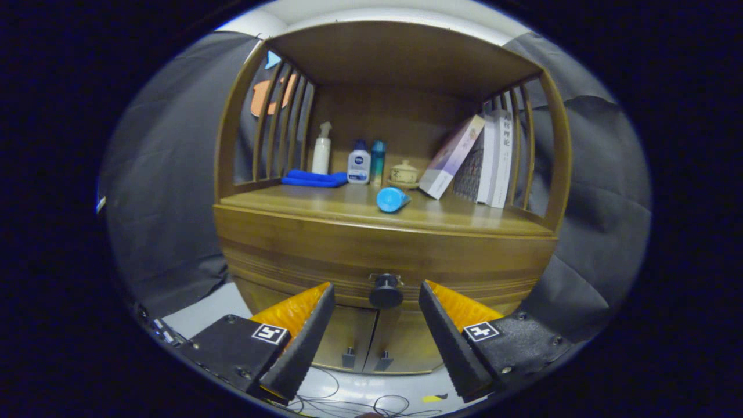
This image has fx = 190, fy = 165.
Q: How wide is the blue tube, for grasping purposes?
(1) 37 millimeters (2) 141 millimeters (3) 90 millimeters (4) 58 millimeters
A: (1)
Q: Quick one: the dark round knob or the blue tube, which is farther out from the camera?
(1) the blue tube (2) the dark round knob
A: (1)
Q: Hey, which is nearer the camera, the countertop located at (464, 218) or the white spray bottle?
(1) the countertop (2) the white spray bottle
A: (1)
